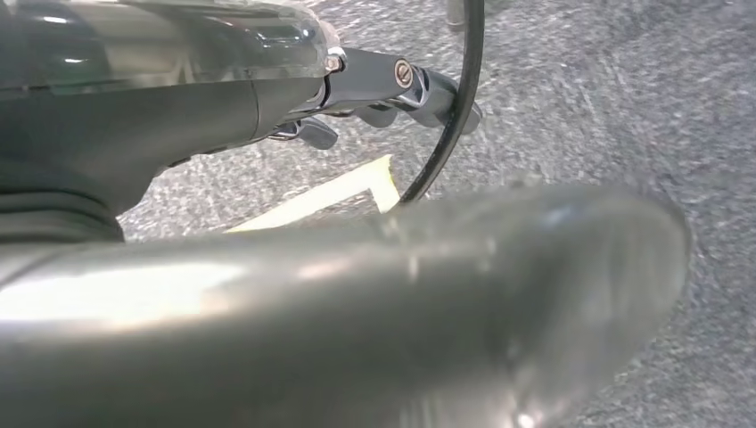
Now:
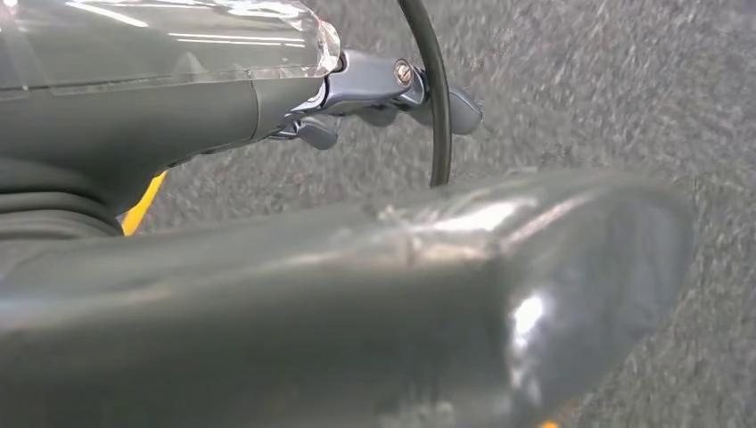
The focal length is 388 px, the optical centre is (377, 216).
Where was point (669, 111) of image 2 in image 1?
out of view
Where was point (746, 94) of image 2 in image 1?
out of view
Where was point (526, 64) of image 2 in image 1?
out of view
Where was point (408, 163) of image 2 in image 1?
[392, 34]
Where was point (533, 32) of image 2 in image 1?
out of view
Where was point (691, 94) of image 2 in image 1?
out of view
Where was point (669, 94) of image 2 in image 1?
out of view
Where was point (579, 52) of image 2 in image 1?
out of view
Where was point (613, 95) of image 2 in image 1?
out of view
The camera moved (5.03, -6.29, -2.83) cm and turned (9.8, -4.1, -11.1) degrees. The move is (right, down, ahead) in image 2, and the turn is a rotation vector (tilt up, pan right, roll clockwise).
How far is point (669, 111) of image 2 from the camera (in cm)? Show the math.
Match in image 1: out of view, so can't triangulate
Depth by eye: about 50.0 cm
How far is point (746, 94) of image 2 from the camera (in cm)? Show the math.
Match in image 1: out of view, so can't triangulate
Depth by eye: about 48.1 cm
